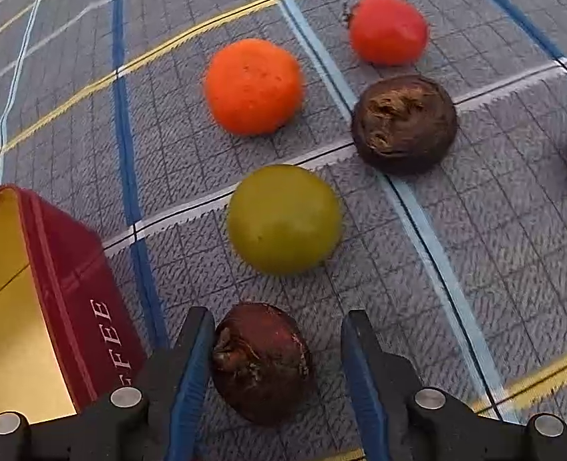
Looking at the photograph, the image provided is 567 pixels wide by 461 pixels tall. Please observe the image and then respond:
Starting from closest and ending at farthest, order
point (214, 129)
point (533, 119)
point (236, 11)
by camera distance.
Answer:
point (533, 119) < point (214, 129) < point (236, 11)

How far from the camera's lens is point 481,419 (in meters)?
0.072

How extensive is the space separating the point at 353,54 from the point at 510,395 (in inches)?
6.07

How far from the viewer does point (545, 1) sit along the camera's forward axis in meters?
0.159

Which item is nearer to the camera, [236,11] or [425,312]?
[425,312]

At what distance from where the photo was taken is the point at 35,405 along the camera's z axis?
5.90 inches

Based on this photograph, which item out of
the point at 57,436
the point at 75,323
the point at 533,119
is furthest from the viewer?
the point at 533,119

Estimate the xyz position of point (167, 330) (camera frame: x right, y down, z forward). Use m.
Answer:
(-0.044, 0.038, 0.149)

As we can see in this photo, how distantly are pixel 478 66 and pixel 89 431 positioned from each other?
0.616 feet

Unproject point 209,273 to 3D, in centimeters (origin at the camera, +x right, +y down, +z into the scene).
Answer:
(-2.8, 1.6, 15.3)

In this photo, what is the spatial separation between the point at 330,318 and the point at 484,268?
2.18 inches

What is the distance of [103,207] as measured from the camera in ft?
0.591

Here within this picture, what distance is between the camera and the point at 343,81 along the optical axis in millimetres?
170

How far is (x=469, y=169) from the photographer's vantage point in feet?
0.460

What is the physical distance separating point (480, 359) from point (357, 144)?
0.086m

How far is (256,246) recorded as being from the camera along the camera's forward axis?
0.404 ft

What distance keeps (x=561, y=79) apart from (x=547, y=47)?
20 mm

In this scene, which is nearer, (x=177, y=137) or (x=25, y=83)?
(x=177, y=137)

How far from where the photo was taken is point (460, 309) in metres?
0.124

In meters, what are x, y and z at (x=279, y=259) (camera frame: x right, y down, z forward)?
(-0.001, 0.009, 0.124)

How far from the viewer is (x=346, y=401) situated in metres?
0.123

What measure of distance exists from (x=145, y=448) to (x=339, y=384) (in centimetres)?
7.4

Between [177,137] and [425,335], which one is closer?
[425,335]
